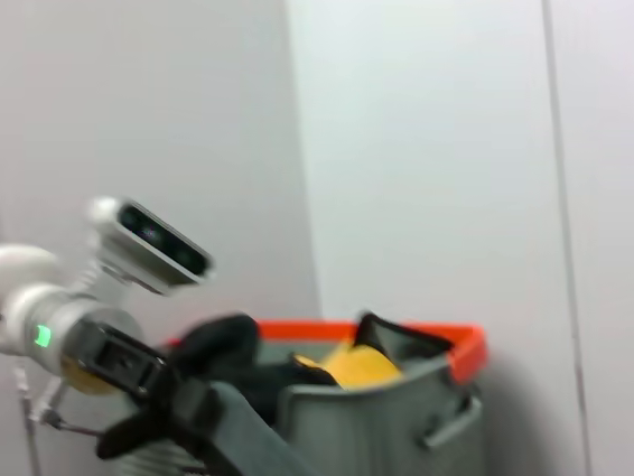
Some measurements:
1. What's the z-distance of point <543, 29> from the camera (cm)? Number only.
63.9
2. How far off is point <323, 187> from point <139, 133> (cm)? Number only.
24.6
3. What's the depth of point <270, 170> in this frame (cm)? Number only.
91.3
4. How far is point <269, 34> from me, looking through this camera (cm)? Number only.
90.8
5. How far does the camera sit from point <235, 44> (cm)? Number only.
88.5
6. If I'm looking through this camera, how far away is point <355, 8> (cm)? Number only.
82.3
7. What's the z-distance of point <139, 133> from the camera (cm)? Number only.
82.0
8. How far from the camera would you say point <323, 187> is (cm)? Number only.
91.2
